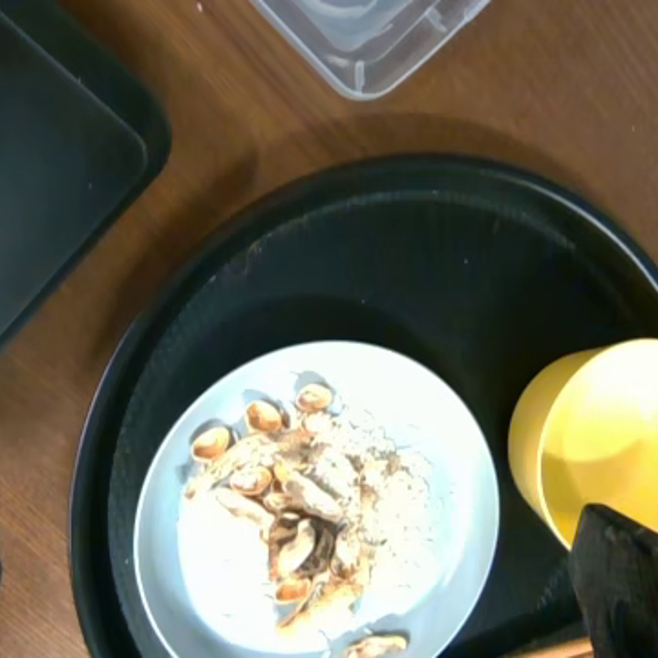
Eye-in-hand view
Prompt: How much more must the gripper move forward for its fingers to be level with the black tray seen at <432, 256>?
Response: 23.2 centimetres

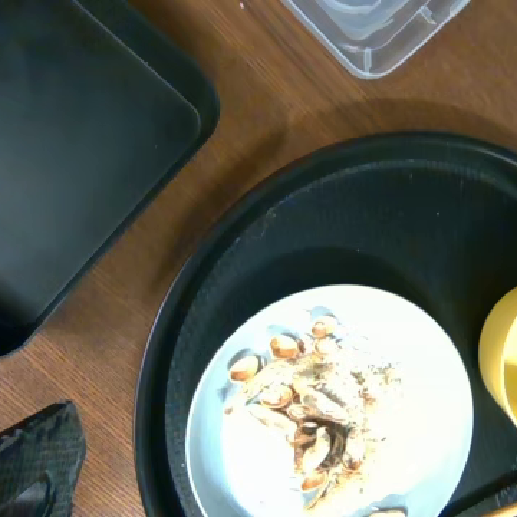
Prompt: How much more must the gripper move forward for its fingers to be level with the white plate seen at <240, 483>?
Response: 13.3 centimetres

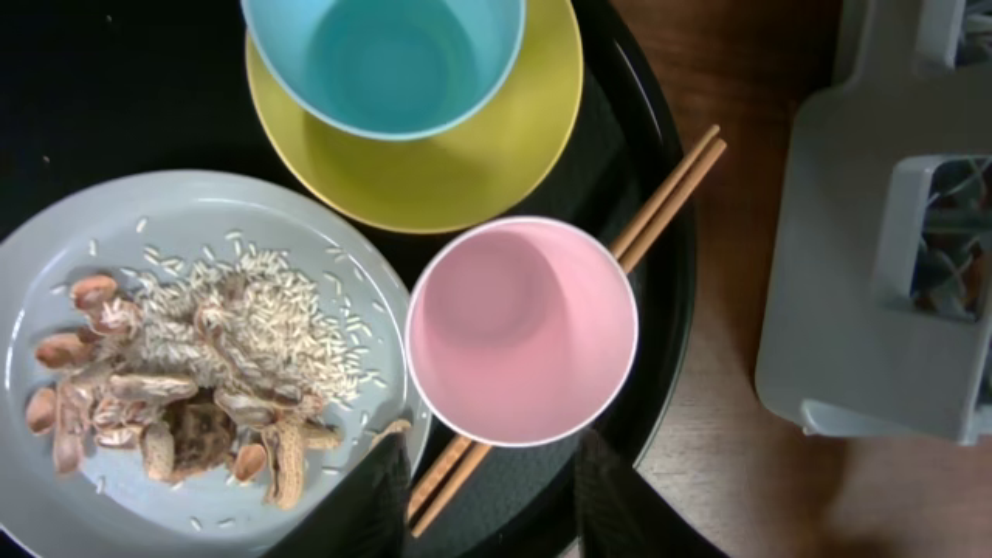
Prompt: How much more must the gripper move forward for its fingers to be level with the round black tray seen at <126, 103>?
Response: 14.8 centimetres

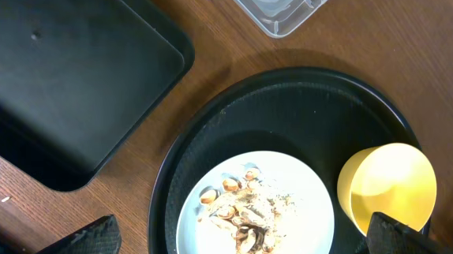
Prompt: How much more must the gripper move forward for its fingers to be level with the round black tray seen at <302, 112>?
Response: 22.8 centimetres

